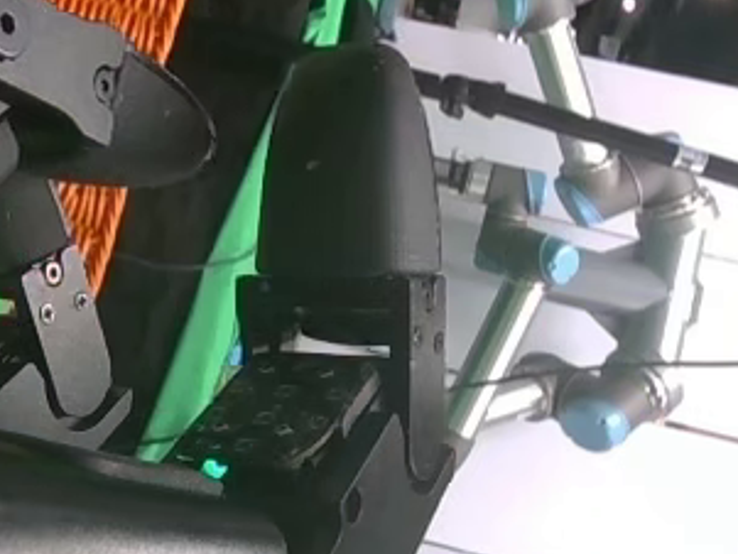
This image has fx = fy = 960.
Work out how much farther the spot at (x=467, y=322) lies from the camera than the spot at (x=155, y=337) does.
A. 1.03 meters
B. 2.04 meters
Answer:
A
Work out how much farther the spot at (x=462, y=37) lies from the camera than the spot at (x=545, y=82) does.
A. 0.33 meters
B. 0.22 meters
Answer:
A
Work out how much farther the spot at (x=704, y=94) lies from the camera than the spot at (x=626, y=381) does.
A. 0.17 meters
B. 0.54 meters
C. 0.31 meters
Answer:
C
I'm wondering how far the spot at (x=626, y=381) is from the spot at (x=467, y=322).
A. 1.04 meters
B. 0.61 meters
C. 0.35 meters
Answer:
C
What's the range from the camera to the spot at (x=611, y=167)?
A. 2.85 meters
B. 1.74 meters
Answer:
B
